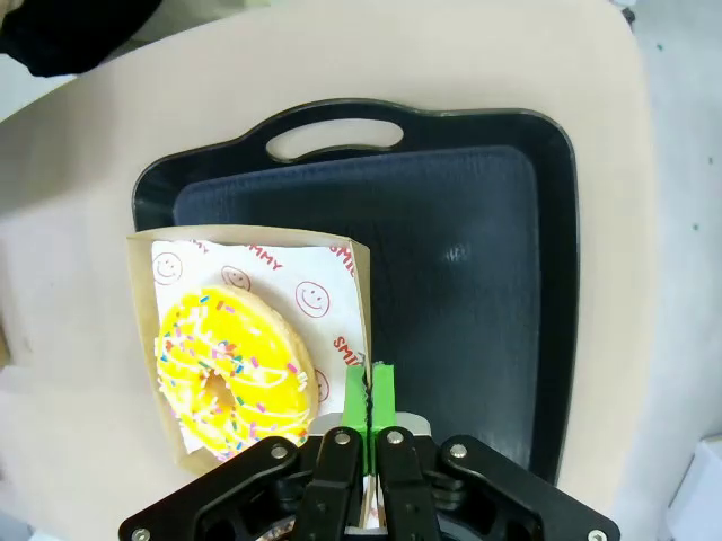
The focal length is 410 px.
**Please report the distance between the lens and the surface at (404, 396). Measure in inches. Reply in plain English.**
Measured from the camera, the surface at (404, 396) is 11.2in away.

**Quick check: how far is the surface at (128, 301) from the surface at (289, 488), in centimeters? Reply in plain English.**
From the surface at (128, 301) to the surface at (289, 488) it is 26.7cm.

